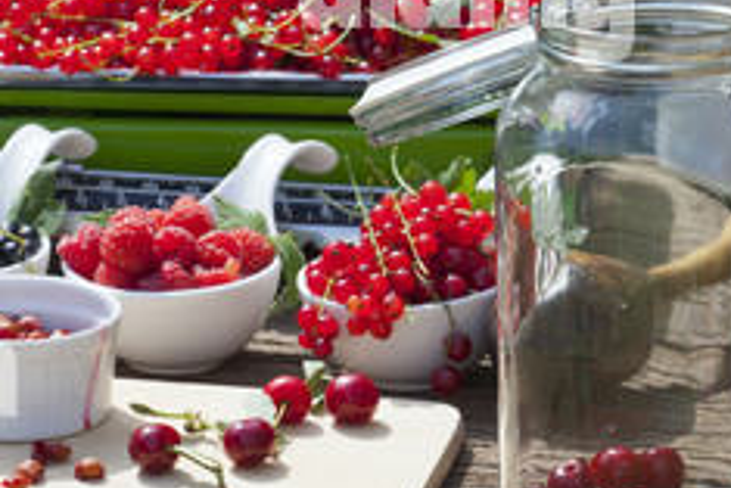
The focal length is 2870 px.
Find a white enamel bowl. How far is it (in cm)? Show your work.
Position in the image: (219, 306)
Edge pixels: (150, 374), (306, 144)
Size in the image = √((306 - 150)² + (374 - 144)²) = 278 px
True size ≈ 13.2 cm
Distance from the camera = focal length × true size / size in the image = 2870 × 13.2 / 278 = 136.3 cm
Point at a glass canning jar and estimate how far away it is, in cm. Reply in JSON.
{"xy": [657, 290], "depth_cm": 123.1}
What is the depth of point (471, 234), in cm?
139.5
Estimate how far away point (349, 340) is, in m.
1.354
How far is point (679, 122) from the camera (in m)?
1.209
